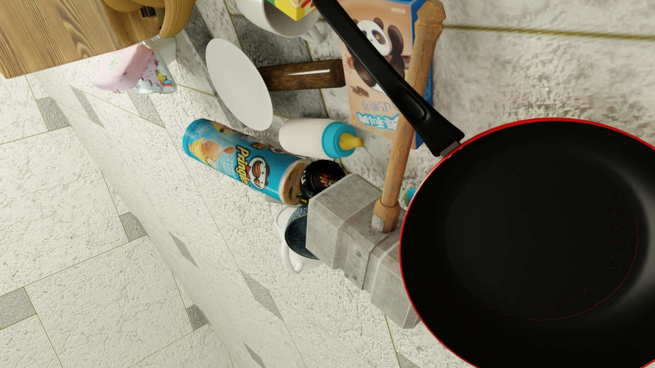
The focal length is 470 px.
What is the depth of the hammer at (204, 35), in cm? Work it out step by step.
Edges: (183, 30), (342, 79)
Real size parallel to the image plane: about 21.5 cm
Apparent size = sqrt((342 - 183)^2 + (79 - 30)^2) = 166 px
Distance = focal length * real size / apparent size = 470 * 21.5 / 166 = 60.9 cm
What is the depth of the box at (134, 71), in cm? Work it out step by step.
Edges: (91, 81), (175, 81)
Real size parallel to the image plane: about 14.6 cm
Apparent size = 175 - 91 = 84 px
Distance = focal length * real size / apparent size = 470 * 14.6 / 84 = 81.7 cm
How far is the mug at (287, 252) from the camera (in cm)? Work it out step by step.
Edges: (286, 206), (309, 269)
Real size parallel to the image plane: about 11.2 cm
Apparent size = sqrt((309 - 286)^2 + (269 - 206)^2) = 67 px
Distance = focal length * real size / apparent size = 470 * 11.2 / 67 = 78.6 cm
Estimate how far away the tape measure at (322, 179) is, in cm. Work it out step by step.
Edges: (299, 203), (344, 170)
Real size parallel to the image plane: about 7.6 cm
Apparent size = sqrt((344 - 299)^2 + (203 - 170)^2) = 56 px
Distance = focal length * real size / apparent size = 470 * 7.6 / 56 = 63.8 cm
